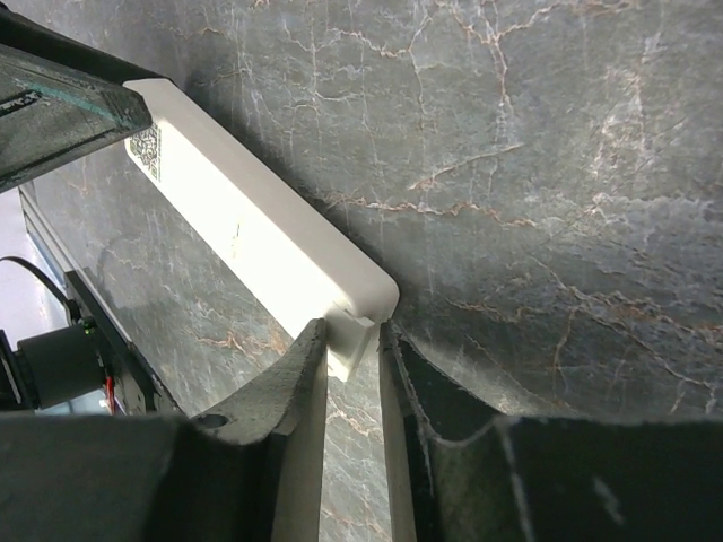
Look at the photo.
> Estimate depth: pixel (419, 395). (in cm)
8.7
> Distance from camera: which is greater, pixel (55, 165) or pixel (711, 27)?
pixel (55, 165)
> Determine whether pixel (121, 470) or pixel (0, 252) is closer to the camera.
pixel (121, 470)
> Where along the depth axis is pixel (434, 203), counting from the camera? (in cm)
13.2
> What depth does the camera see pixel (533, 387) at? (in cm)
12.3
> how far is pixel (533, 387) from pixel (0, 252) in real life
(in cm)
73.0
